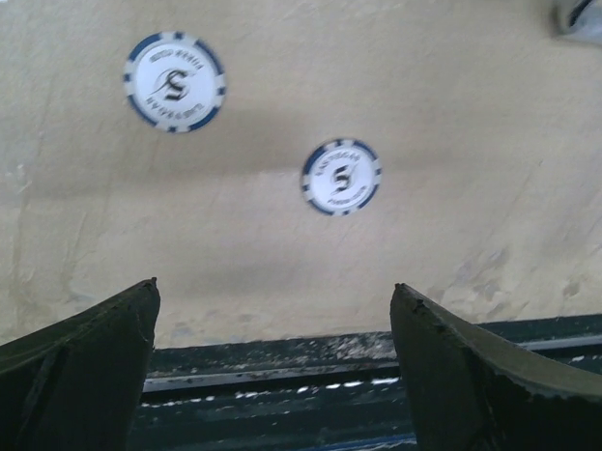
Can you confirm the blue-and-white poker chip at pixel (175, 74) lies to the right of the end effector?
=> No.
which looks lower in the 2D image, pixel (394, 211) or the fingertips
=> The fingertips.
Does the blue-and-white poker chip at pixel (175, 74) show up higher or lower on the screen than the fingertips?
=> Higher.
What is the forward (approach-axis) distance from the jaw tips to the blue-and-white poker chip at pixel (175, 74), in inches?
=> 3.0
